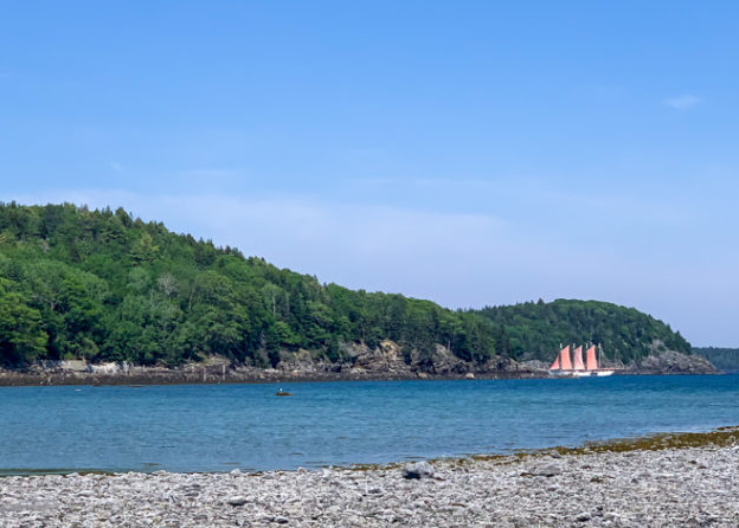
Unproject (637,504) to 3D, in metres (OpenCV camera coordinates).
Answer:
(6.31, 5.66, 24.67)

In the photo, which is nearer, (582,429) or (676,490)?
(676,490)

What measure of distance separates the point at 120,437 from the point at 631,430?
2926 centimetres

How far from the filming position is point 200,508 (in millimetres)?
23433

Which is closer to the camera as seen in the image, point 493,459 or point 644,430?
point 493,459

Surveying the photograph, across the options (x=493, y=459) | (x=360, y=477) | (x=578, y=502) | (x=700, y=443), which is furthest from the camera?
(x=700, y=443)

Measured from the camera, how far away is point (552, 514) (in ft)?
75.9

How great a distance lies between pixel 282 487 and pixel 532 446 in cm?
2184

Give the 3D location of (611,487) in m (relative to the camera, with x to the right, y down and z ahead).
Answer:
(6.68, 6.15, 28.94)

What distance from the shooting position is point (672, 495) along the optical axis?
87.2 feet

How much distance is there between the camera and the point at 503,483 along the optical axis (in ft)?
98.6

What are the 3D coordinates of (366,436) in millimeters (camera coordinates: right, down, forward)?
(-151, 9470, 57815)

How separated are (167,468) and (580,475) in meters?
15.7

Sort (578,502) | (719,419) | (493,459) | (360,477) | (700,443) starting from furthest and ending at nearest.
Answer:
(719,419), (700,443), (493,459), (360,477), (578,502)

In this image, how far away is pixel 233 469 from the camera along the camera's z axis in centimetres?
3802

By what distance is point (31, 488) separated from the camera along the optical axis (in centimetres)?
2828

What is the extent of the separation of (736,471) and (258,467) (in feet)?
56.0

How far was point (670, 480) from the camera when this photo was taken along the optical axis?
30.6 metres

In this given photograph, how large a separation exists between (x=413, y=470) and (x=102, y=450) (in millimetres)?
21715

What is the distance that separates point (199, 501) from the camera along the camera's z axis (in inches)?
983

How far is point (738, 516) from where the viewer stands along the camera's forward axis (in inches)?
877

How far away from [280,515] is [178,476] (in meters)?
11.4

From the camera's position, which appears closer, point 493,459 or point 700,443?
point 493,459
